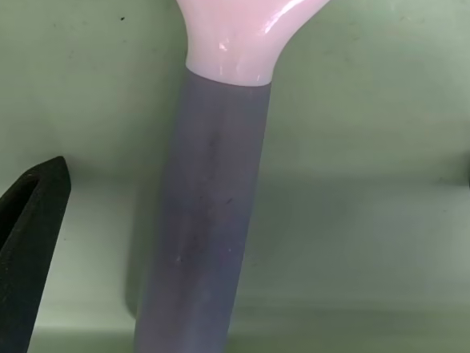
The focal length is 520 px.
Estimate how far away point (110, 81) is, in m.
0.11
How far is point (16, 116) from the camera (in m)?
0.12
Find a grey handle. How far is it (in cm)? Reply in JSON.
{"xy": [210, 175], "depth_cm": 10.6}
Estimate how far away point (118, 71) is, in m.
0.11
